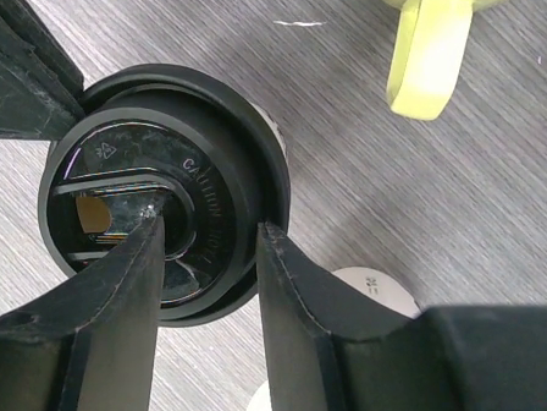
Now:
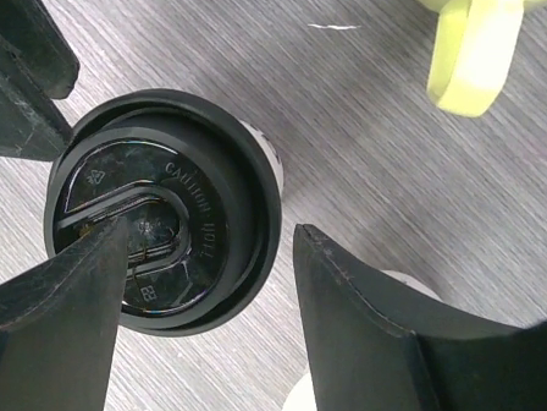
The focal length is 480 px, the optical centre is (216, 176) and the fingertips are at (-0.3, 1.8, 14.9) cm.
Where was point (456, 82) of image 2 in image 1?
[406, 87]
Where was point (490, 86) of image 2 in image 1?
[440, 90]
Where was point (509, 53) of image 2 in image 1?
[459, 56]
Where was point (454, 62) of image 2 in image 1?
[405, 67]
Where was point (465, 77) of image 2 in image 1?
[415, 82]
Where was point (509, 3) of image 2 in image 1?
[460, 4]
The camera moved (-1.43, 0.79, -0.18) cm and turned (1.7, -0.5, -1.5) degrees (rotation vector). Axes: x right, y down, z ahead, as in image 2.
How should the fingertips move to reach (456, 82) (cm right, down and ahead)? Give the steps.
Same point in image 1: (406, 87)
Lens distortion: small
With the camera's turn undone = (406, 87) rotated by (-1.7, 0.5, 1.5) degrees = (412, 106)
Shift in x = 412 - 456 = -44 px
Pixels from centre = 412 - 216 = 196 px
Depth = (focal length * move right - pixels from centre * move ahead) / shift = (480 * (-1.43) - 196 * (-0.18)) / (-44) = (-686.4 - (-35.28)) / (-44) = -651.12 / (-44) = 14.8 cm
Right of the camera = (x - centre x) * depth / focal length = (456 - 216) * 14.8 / 480 = 7.4 cm
Down from the camera = (y - centre y) * depth / focal length = (82 - 176) * 14.8 / 480 = -2.9 cm
Offset = (right, down, depth) - fingertips = (7.4, -2.9, 14.8) - (-0.3, 1.8, 14.9) = (7.7, -4.7, -0.1) cm
If I closed now, would that point be between the fingertips? no
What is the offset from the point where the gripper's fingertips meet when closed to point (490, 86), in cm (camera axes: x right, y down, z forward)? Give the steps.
Same point in image 1: (440, 90)
Lens distortion: small
With the camera's turn undone = (440, 90) rotated by (-1.7, 0.5, 1.5) degrees = (446, 110)
Shift in x = 446 - 490 = -44 px
Pixels from centre = 446 - 216 = 230 px
Depth = (focal length * move right - pixels from centre * move ahead) / shift = (480 * (-1.43) - 230 * (-0.18)) / (-44) = (-686.4 - (-41.4)) / (-44) = -645 / (-44) = 14.7 cm
Right of the camera = (x - centre x) * depth / focal length = (490 - 216) * 14.7 / 480 = 8.4 cm
Down from the camera = (y - centre y) * depth / focal length = (86 - 176) * 14.7 / 480 = -2.8 cm
Offset = (right, down, depth) - fingertips = (8.4, -2.8, 14.7) - (-0.3, 1.8, 14.9) = (8.7, -4.6, -0.2) cm
If I closed now, would that point be between the fingertips? no
